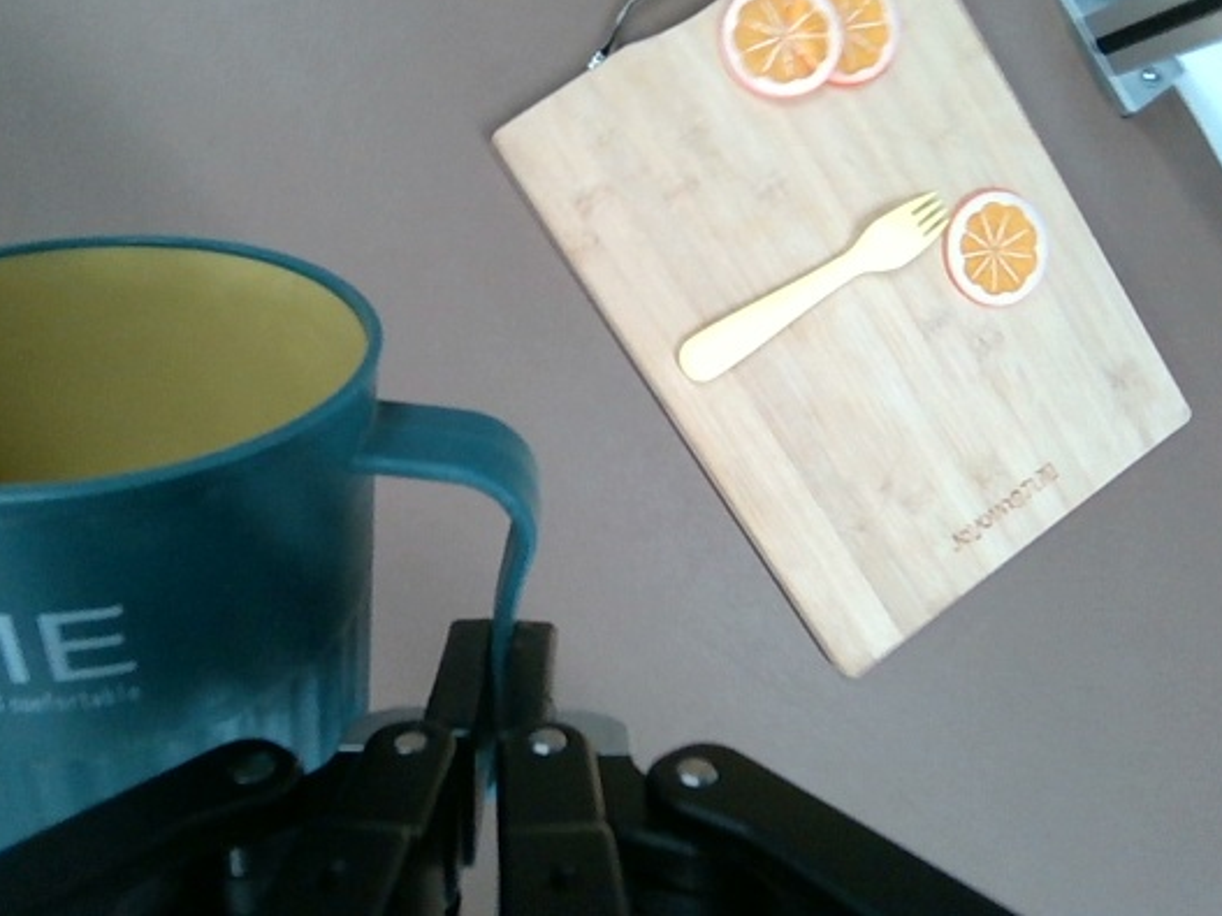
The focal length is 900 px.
Work out how far the yellow fork is from the camera's viewpoint.
roughly 0.441 m
From this photo, how wide is the bamboo cutting board?
roughly 0.241 m
Checking: how far is the bamboo cutting board from my camera right now?
roughly 0.454 m
If I drew a straight line from the yellow fork at x=817, y=286 to the bamboo cutting board at x=849, y=474, how long would it be?
roughly 0.097 m
